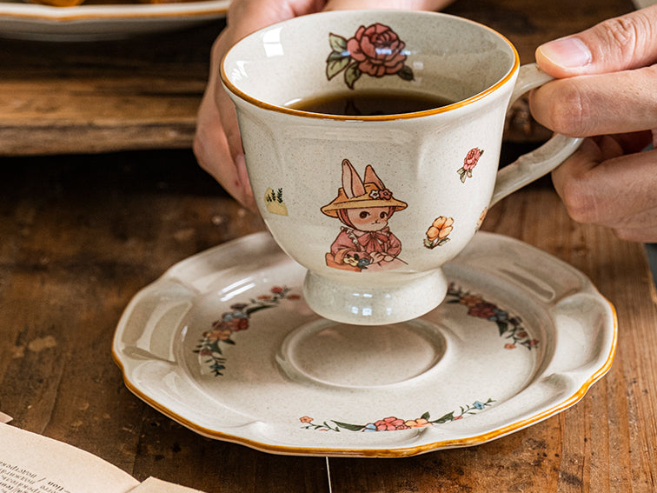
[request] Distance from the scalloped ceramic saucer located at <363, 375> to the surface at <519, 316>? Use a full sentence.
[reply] The distance from the surface at <519, 316> to the scalloped ceramic saucer located at <363, 375> is 59 millimeters.
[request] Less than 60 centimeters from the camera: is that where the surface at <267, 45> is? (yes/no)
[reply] Yes
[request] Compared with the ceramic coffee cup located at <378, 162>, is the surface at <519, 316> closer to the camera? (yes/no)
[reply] No
